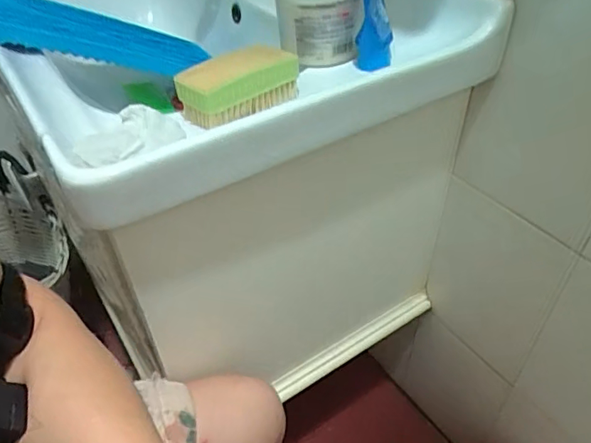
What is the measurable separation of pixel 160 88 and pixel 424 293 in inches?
21.74

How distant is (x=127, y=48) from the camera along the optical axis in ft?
2.372

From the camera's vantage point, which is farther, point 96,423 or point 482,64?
point 482,64

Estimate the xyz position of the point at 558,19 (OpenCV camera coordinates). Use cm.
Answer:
(25.6, -19.8, 49.0)

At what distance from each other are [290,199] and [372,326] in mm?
355

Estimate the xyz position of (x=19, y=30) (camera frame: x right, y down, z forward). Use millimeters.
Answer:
(-337, -233, 612)

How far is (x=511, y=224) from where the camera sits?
25.68 inches

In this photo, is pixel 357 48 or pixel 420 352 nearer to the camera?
pixel 357 48

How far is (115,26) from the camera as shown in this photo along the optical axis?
2.509ft

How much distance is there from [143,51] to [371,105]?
0.423 meters

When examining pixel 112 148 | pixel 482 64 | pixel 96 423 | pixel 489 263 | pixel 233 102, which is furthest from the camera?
pixel 489 263

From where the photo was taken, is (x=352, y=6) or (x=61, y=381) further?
(x=352, y=6)

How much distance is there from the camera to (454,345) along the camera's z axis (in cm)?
85.3

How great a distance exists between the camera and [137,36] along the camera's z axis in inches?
30.26

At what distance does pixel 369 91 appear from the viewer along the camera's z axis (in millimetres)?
454

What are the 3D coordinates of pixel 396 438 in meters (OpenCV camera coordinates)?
(0.198, 0.427, 0.990)

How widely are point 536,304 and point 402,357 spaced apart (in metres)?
0.384

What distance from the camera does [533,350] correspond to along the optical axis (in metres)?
0.709

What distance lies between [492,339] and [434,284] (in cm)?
12.2

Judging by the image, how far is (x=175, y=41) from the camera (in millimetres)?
818

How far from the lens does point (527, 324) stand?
710 millimetres

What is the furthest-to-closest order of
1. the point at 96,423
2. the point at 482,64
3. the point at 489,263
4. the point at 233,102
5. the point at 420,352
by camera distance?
the point at 420,352 → the point at 489,263 → the point at 482,64 → the point at 233,102 → the point at 96,423

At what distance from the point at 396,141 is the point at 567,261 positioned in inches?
10.20
